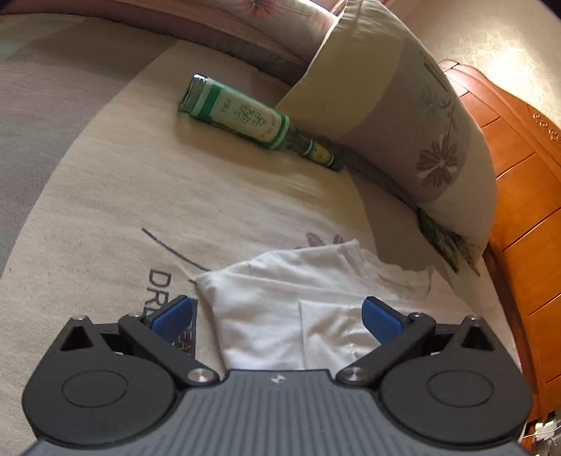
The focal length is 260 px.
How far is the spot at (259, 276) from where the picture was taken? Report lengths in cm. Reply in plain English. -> The camera is separated from the spot at (259, 276) by 19.2cm.
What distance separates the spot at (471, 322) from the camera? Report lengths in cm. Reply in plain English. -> The range from the camera to the spot at (471, 322) is 7.6cm.
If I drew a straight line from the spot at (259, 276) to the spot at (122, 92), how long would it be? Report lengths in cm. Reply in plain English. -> Going straight from the spot at (259, 276) to the spot at (122, 92) covers 25.7cm.
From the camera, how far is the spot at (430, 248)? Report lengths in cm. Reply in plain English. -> From the lens, the spot at (430, 248) is about 43.6cm away.
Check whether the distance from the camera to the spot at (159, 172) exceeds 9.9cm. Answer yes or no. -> yes
